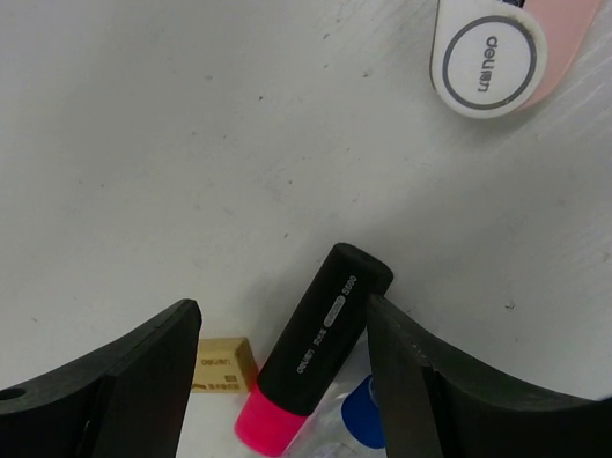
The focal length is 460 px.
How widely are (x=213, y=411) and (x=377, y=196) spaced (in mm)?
140

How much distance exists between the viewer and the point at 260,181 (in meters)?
0.173

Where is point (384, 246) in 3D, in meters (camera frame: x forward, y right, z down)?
(0.165, 0.028, 0.007)

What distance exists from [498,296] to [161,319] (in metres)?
0.111

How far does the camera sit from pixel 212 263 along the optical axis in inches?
7.59

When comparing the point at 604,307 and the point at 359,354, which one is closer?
the point at 604,307

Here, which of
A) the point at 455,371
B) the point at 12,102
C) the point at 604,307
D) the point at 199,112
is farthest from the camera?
the point at 12,102

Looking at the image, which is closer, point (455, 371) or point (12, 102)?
point (455, 371)

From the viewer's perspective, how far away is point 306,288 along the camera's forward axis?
18.2cm

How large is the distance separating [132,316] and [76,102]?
101mm

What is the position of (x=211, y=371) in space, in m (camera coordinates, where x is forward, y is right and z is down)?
(0.197, -0.042, 0.063)

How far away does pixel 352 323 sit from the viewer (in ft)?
0.544

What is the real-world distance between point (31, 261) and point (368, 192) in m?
0.180

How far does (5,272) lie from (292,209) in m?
0.175

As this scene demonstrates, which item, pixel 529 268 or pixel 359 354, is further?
pixel 359 354

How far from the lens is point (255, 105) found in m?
0.164

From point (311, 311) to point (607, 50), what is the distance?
0.120 meters

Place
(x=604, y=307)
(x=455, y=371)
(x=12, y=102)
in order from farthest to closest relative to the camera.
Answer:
1. (x=12, y=102)
2. (x=604, y=307)
3. (x=455, y=371)

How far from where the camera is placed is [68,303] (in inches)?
9.16

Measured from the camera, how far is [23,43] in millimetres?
187

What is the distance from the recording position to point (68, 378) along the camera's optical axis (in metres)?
0.082

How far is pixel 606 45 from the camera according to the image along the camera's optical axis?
125mm

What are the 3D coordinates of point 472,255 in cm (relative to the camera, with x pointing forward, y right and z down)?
(15.6, 5.7, 0.9)
